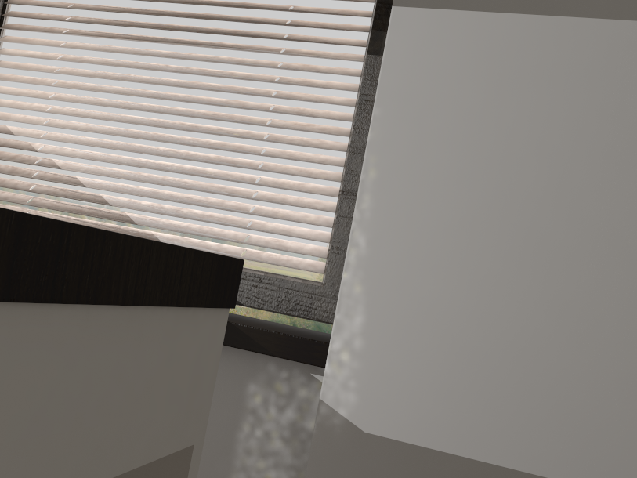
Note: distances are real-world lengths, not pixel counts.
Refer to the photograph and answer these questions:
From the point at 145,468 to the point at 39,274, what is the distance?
365mm

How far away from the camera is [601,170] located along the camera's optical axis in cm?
115

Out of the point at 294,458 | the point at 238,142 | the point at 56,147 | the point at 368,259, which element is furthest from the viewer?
the point at 238,142

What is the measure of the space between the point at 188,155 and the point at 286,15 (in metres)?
10.8

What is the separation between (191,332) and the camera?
25.9 inches

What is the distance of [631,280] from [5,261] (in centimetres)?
99

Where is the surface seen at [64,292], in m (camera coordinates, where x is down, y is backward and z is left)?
(0.04, -0.45, 0.17)

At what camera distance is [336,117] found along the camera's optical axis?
5.21ft

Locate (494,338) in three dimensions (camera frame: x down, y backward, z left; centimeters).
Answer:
(17, -116, -29)

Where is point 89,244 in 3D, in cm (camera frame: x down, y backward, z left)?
(0, -47, 16)

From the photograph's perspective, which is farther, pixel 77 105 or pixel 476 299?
pixel 77 105

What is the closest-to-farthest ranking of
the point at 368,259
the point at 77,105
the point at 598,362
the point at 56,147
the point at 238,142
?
1. the point at 598,362
2. the point at 368,259
3. the point at 56,147
4. the point at 77,105
5. the point at 238,142

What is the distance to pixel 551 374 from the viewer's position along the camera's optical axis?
1.13 meters

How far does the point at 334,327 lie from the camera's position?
123cm

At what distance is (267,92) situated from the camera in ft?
5.42

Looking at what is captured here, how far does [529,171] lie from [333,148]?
1.73ft

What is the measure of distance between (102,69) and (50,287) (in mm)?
10482

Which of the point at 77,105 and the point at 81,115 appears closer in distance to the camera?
the point at 81,115

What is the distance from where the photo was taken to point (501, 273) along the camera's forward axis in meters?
1.17

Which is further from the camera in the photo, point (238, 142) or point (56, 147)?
point (238, 142)

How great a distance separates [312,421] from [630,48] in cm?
87

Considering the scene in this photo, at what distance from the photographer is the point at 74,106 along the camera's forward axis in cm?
997

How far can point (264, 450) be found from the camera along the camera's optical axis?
1.36 metres
